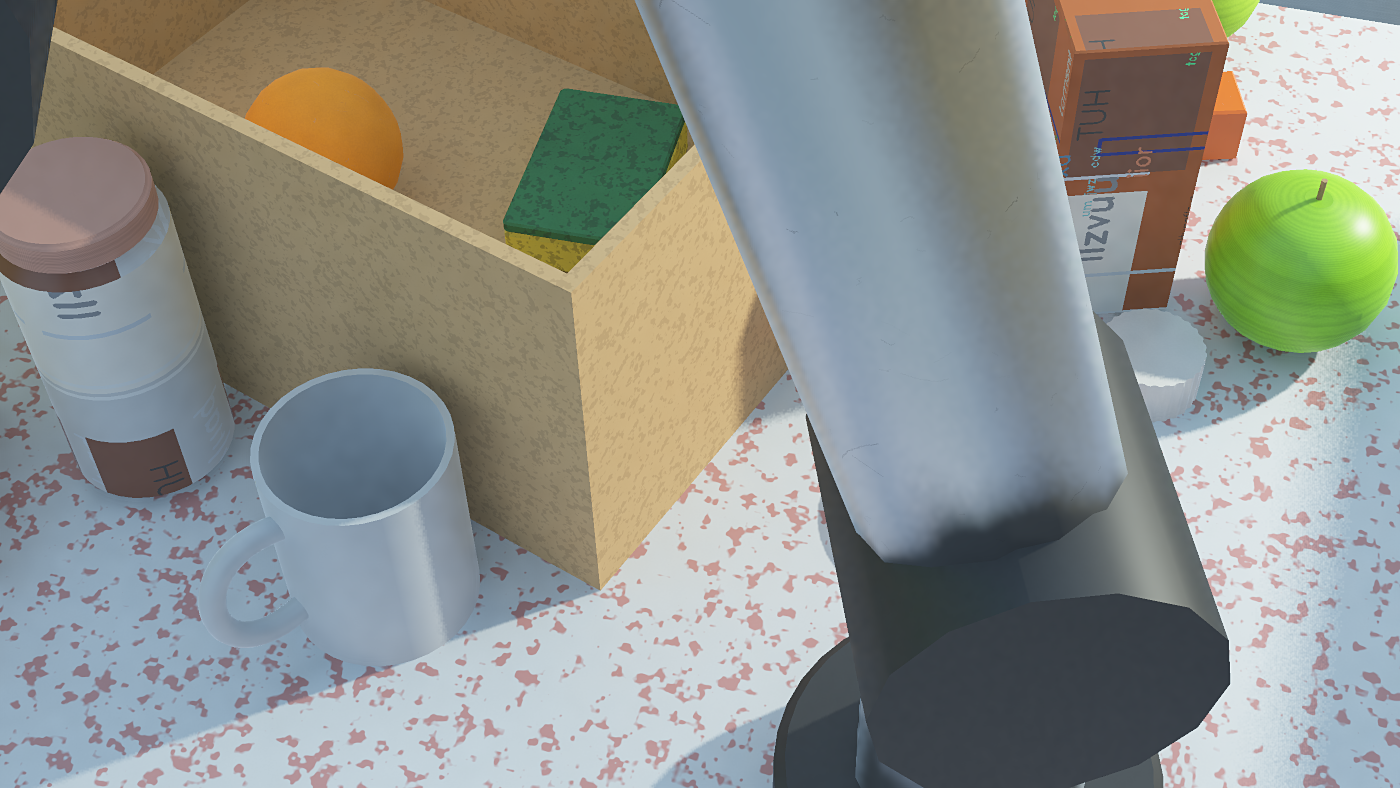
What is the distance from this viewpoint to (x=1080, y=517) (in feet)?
1.690

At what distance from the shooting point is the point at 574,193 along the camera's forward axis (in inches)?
34.39

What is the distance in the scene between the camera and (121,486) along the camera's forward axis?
788mm

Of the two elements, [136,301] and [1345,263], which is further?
[1345,263]

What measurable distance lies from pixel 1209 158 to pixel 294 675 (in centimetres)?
49.0

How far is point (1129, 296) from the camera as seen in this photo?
851mm

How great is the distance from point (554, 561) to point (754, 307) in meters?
0.130

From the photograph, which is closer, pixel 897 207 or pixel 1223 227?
pixel 897 207

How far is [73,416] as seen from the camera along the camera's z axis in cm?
76.0

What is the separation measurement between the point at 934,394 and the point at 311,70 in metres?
0.489

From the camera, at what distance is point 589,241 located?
0.857 m

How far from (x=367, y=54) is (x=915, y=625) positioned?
0.568m

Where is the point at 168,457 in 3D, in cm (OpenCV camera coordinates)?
(-21.4, 2.6, 77.9)

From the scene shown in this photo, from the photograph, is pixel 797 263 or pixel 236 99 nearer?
pixel 797 263

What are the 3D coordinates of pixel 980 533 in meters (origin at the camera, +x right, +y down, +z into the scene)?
(0.073, 0.036, 0.503)

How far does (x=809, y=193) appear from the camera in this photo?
0.409m

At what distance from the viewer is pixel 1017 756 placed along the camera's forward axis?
56.0 cm
